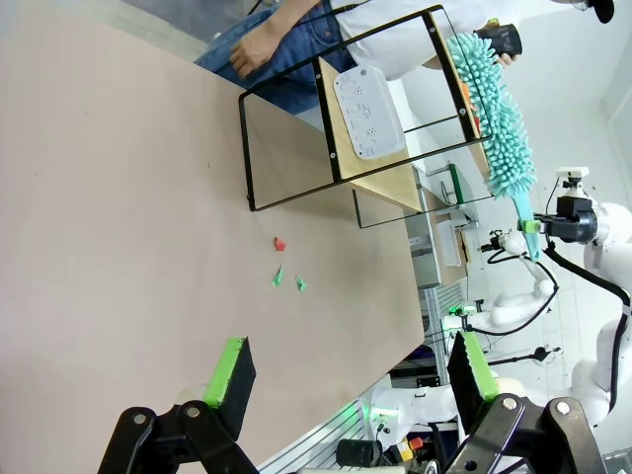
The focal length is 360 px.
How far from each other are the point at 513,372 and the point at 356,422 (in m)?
2.90

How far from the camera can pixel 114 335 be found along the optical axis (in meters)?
0.31

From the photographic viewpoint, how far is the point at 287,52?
724mm

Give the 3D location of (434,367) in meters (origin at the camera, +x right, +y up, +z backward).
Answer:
(0.809, -0.854, -2.244)

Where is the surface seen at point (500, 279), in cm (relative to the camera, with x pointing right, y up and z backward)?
(174.1, -35.5, -306.9)

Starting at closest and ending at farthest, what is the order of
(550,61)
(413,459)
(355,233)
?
(355,233), (413,459), (550,61)

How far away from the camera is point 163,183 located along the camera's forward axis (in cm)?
40.8

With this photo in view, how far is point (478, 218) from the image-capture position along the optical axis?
10.841 feet

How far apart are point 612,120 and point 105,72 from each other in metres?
3.91

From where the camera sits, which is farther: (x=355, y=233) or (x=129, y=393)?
(x=355, y=233)

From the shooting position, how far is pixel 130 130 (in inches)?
14.75

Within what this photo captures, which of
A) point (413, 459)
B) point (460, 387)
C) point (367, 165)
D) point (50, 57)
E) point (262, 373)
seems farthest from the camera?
point (413, 459)

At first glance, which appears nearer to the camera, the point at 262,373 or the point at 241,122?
the point at 262,373

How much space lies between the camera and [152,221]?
1.262 feet

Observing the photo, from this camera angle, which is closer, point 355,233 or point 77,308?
point 77,308

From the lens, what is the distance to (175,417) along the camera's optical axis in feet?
0.31

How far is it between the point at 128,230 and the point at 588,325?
3707mm

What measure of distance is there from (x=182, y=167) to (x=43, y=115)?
0.648ft

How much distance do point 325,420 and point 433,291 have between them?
5.242ft

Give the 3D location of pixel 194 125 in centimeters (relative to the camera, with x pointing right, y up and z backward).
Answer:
(-17.3, 16.5, -47.0)

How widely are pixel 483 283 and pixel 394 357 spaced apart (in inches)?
103.88

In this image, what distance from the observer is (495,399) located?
3.65 inches

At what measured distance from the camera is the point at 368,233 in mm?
919
